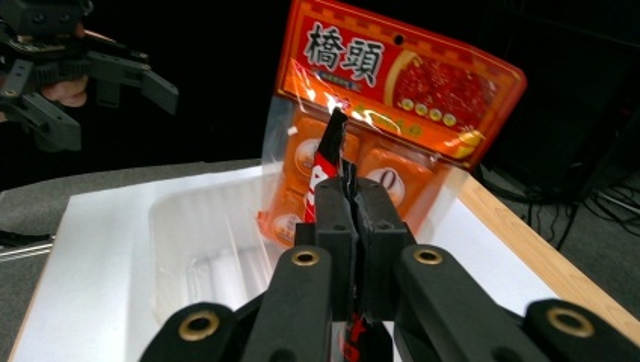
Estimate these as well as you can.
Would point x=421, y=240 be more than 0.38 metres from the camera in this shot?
no
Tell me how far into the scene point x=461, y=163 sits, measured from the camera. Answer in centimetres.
~26.1 centimetres
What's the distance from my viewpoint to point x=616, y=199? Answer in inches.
~60.2 inches
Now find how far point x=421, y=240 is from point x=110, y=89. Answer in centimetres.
~31.0 centimetres
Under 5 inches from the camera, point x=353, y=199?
yes
